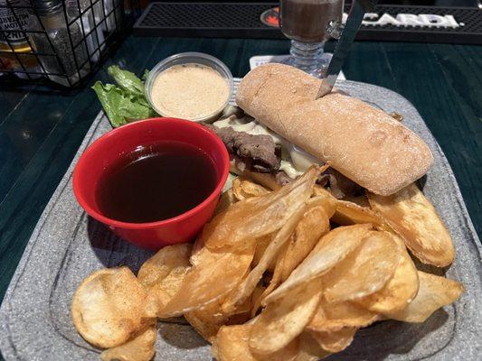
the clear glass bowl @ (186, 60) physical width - 7.1 centimetres
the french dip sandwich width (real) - 7.0 centimetres
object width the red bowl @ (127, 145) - 10.0 centimetres
